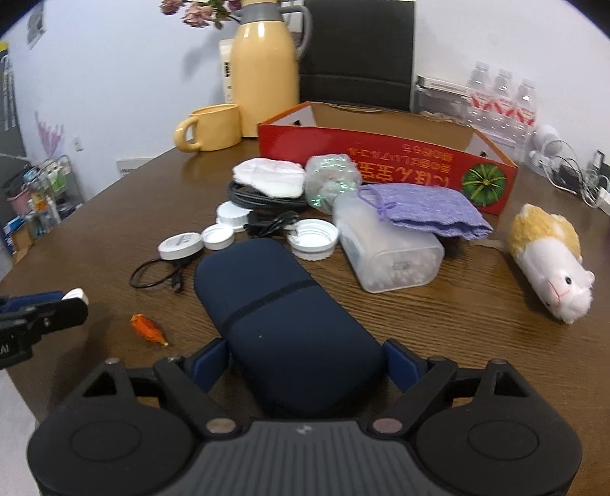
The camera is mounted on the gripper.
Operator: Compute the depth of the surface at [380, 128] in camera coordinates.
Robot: Around 47.0 centimeters.
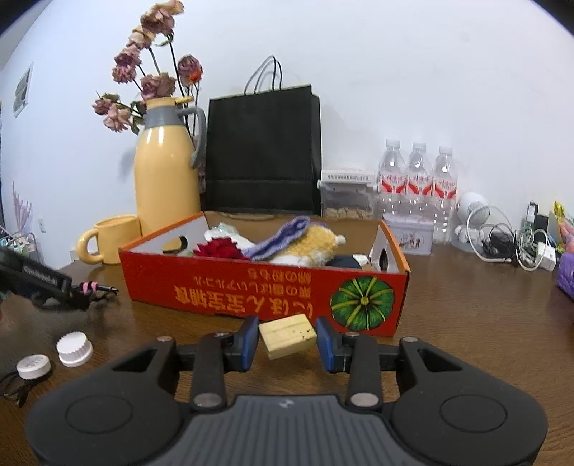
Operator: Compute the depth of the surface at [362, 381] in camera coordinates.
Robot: Around 6.5 centimeters.
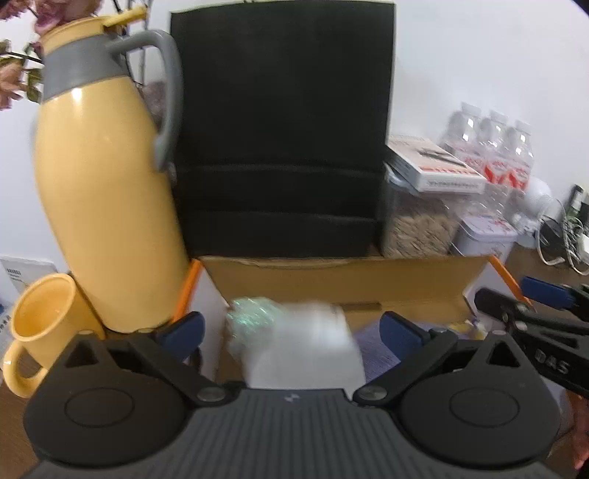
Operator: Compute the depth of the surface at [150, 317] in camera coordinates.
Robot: Around 25.5 centimeters.
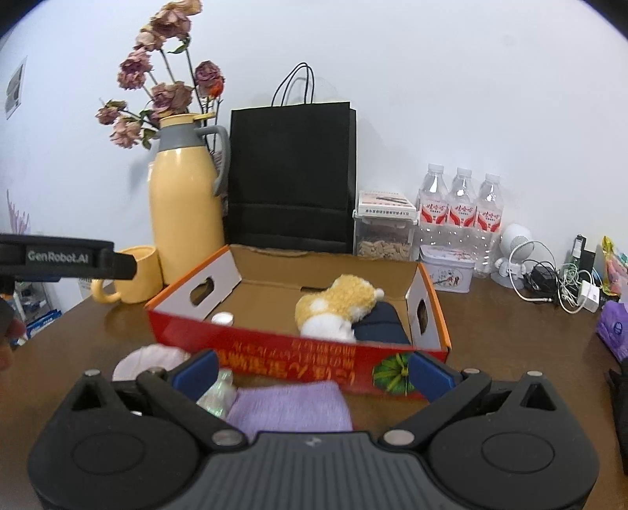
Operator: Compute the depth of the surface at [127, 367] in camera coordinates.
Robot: Around 24.8 centimeters.
